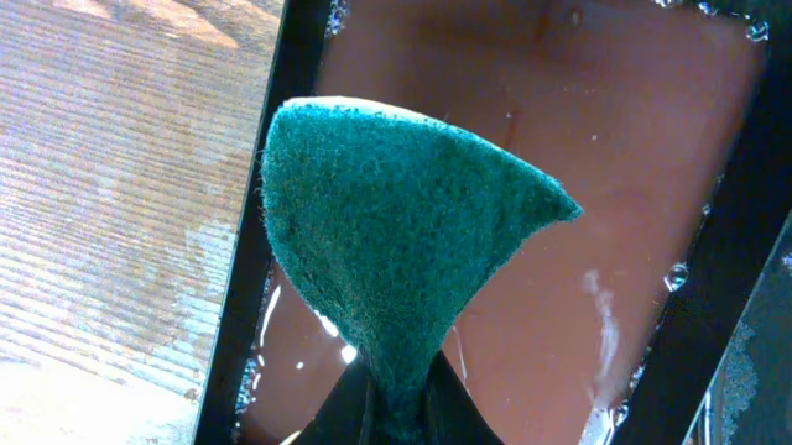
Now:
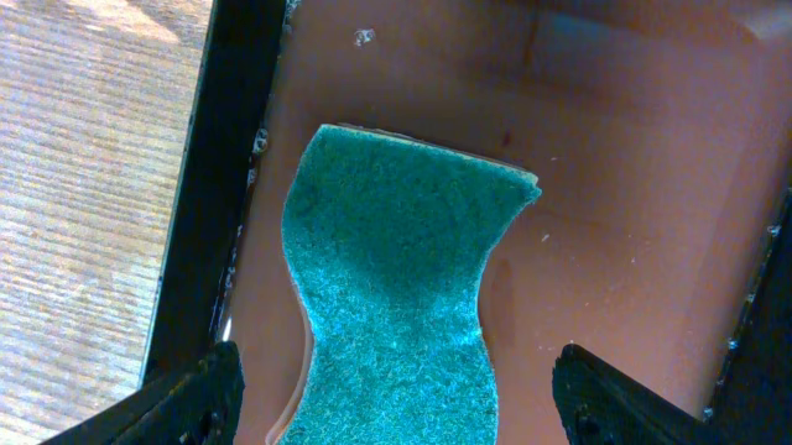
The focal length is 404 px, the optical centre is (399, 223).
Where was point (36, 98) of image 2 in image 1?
[126, 91]
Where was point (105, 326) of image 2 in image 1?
[180, 273]
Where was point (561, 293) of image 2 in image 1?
[538, 254]
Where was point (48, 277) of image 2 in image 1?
[136, 233]
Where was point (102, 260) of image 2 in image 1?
[177, 221]
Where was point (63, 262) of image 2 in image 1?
[147, 222]
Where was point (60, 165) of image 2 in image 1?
[144, 145]
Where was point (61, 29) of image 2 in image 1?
[145, 36]
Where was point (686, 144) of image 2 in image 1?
[642, 137]
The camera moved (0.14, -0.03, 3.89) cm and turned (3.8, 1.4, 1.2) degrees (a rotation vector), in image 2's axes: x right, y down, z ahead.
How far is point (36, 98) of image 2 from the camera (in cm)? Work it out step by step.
Same point in image 1: (126, 91)
Lens distortion: small
Without the rotation = (126, 91) rotated by (-3.8, -1.4, -1.2) degrees = (114, 124)
Parallax in x = 114 - 36 = 78 px
Pixels from centre = 114 - 399 = -285 px
Depth = (focal length * move right - pixels from centre * move ahead) / parallax = (404 * 0.14 - (-285) * 3.89) / 78 = (56.56 - (-1108.65)) / 78 = 1165.21 / 78 = 14.9 cm
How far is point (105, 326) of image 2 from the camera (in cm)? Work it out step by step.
Same point in image 1: (180, 273)
Lens distortion: small
Without the rotation = (180, 273) rotated by (-3.8, -1.4, -1.2) degrees = (166, 306)
Parallax in x = 166 - 105 = 61 px
Pixels from centre = 166 - 399 = -233 px
Depth = (focal length * move right - pixels from centre * move ahead) / parallax = (404 * 0.14 - (-233) * 3.89) / 61 = (56.56 - (-906.37)) / 61 = 962.93 / 61 = 15.8 cm
